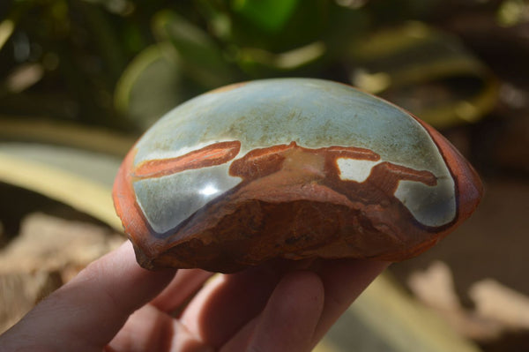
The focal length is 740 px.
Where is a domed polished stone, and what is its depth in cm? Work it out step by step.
Location: (288, 179)
Opposite edges: (114, 187), (476, 174)
Span in the image = sqrt((476 - 114)^2 + (187 - 174)^2) = 362 px
Actual span ≈ 10.0 cm
Depth = focal length * actual span / span in the image = 740 * 10.0 / 362 = 20.4 cm
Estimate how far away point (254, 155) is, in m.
0.203
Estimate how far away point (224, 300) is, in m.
0.251
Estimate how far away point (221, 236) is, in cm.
20.2
